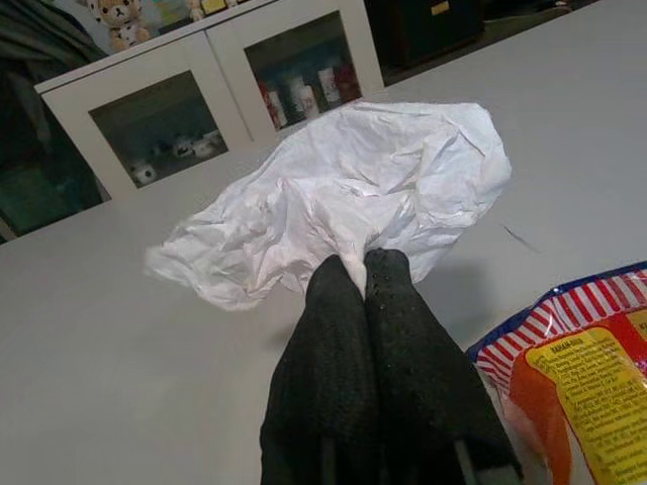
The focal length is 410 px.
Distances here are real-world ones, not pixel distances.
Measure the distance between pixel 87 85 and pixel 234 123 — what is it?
29.7cm

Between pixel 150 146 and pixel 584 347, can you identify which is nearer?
pixel 584 347

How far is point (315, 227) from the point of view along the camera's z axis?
0.12 meters

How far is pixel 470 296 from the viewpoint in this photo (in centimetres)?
20.4

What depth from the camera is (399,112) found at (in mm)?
124

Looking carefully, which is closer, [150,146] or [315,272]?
[315,272]

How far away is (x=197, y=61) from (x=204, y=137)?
0.566ft

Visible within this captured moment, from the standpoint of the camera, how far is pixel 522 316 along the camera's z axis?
0.513ft

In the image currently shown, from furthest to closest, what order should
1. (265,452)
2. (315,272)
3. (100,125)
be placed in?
(100,125), (315,272), (265,452)

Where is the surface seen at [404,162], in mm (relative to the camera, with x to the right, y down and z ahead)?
(23, -23, 120)

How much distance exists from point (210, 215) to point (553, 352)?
0.13 meters

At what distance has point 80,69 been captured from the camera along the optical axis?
80.7 centimetres

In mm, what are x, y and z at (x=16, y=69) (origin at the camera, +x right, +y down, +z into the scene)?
(-782, -439, 1038)

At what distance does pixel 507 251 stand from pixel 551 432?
11.0 centimetres

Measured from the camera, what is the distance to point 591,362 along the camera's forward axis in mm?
135

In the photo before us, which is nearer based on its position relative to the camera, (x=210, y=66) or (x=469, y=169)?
(x=469, y=169)

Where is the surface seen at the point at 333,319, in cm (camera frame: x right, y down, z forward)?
(0.1, 1.3, 6.8)

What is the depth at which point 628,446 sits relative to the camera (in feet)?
0.38

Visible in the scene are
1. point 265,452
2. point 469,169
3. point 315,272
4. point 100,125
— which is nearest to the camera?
point 265,452

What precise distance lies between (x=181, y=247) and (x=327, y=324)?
8.6 centimetres

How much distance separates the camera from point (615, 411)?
0.12 metres

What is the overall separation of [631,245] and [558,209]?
4.6 centimetres

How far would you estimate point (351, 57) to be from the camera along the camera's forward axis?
940 millimetres
